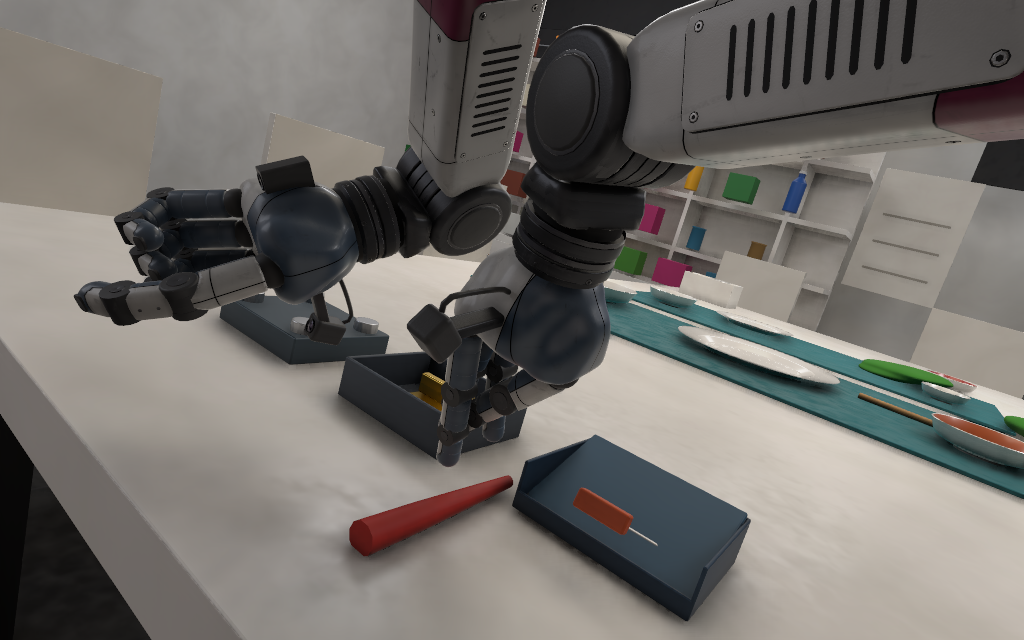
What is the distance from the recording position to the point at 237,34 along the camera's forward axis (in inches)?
181.15

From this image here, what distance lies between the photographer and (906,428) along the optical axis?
1128mm

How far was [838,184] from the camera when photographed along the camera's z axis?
405.1 cm

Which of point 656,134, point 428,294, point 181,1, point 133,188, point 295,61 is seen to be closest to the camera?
point 656,134

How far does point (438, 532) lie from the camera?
39.0 cm

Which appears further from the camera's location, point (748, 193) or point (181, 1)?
point (181, 1)

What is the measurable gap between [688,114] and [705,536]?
320mm

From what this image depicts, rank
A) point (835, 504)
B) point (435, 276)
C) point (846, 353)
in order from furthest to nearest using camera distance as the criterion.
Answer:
point (846, 353) > point (435, 276) > point (835, 504)

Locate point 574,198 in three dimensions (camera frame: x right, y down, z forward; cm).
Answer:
(3.1, -6.0, 28.7)

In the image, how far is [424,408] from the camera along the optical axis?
49.6 cm

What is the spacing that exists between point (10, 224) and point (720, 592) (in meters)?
1.01

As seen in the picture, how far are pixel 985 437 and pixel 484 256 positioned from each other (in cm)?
249.9

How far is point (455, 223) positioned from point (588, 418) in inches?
14.35

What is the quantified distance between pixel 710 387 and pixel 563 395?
41.2cm

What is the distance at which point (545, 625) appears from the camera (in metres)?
0.33

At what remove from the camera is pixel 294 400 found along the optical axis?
0.53m

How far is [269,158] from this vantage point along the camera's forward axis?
213.8 cm

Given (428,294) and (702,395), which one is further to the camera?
(428,294)

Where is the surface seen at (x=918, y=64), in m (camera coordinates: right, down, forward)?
(0.111, -0.070, 0.159)

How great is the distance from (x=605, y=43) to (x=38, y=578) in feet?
4.96

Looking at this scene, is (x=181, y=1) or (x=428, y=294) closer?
(x=428, y=294)

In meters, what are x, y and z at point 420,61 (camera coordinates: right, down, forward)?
(-0.055, -0.155, 0.348)

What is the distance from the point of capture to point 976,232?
3.89 m
